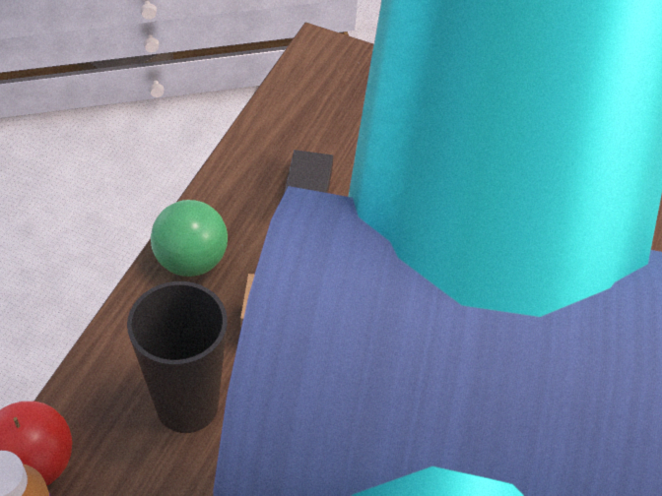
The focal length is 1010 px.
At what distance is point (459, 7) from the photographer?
0.246 metres

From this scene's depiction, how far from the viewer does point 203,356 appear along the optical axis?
0.640m

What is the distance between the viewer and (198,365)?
0.646 m

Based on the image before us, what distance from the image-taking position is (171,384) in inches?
26.01

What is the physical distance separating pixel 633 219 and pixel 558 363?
0.145 feet

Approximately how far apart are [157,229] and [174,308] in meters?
0.110

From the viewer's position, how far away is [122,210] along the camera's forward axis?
176.5 centimetres

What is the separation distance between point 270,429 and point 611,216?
98 mm

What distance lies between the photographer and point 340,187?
884 mm

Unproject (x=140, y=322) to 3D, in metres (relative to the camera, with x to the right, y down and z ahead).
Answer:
(-0.128, 0.050, 0.672)

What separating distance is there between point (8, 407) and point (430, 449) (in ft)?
1.663

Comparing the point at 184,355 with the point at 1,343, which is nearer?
the point at 184,355

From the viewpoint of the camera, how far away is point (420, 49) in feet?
0.832

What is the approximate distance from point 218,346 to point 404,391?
423 millimetres

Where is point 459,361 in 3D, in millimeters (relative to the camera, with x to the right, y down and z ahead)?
(30, 27, 238)

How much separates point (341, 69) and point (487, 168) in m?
0.753

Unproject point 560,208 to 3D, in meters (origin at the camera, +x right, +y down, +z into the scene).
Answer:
(0.055, -0.010, 0.242)

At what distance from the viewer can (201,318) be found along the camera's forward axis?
695 millimetres

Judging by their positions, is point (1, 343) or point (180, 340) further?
point (1, 343)

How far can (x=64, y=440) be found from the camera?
676 mm
